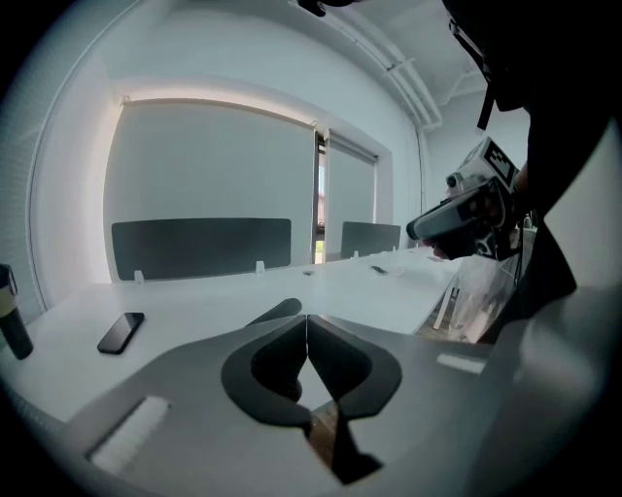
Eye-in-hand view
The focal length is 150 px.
Which one is farther, camera-wise: the surface at [211, 136] or the case @ [276, 312]? Answer in a sentence. I think the surface at [211, 136].
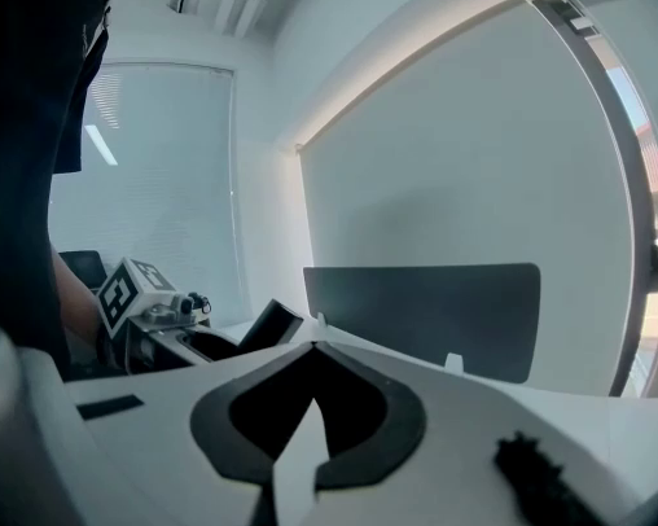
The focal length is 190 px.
Which one is farther, camera-wise: the surface at [167, 210] or the surface at [241, 80]? Answer in a sentence. I think the surface at [241, 80].
